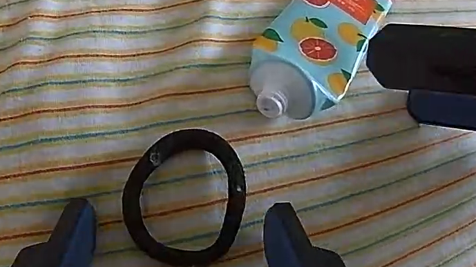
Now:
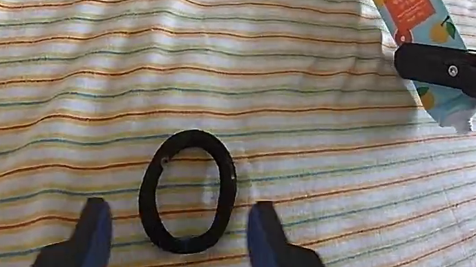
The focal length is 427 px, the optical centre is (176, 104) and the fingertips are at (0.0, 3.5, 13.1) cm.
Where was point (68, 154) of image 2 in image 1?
out of view
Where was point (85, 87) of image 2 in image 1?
out of view
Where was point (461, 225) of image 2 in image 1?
[468, 205]
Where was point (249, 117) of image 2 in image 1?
[147, 106]
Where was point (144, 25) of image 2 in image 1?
[21, 14]
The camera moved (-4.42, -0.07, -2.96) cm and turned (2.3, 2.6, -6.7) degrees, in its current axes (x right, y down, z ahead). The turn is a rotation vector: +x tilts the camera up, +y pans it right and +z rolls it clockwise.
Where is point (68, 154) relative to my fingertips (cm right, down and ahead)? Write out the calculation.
Same point in image 1: out of view, so can't triangulate
Depth ≈ 14.3 cm
Right of the camera ≈ -3.7 cm
Down from the camera ≈ 1.8 cm
From the fingertips = (right, down, depth) − fingertips = (-3.7, 1.8, 14.3) − (0.0, 3.5, 13.1) = (-3.7, -1.7, 1.2) cm
Between the fingers? no
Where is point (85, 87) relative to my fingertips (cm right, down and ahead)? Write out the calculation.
Same point in image 1: out of view, so can't triangulate
Depth ≈ 15.6 cm
Right of the camera = (x − centre x) × depth ÷ focal length = (85 − 176) × 15.6 ÷ 427 = -3.3 cm
Down from the camera = (y − centre y) × depth ÷ focal length = (87 − 104) × 15.6 ÷ 427 = -0.6 cm
From the fingertips = (right, down, depth) − fingertips = (-3.3, -0.6, 15.6) − (0.0, 3.5, 13.1) = (-3.3, -4.1, 2.5) cm
Between the fingers? no
